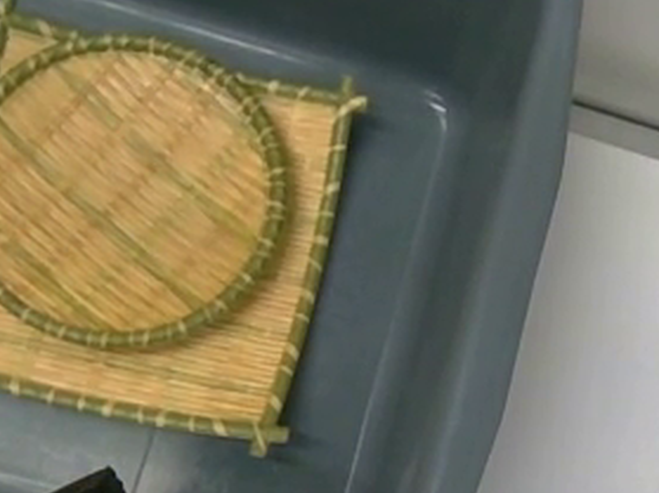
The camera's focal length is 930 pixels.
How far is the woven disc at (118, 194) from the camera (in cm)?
52.6
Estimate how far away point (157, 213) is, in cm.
50.2
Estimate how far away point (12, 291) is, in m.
0.50
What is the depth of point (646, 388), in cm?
55.9
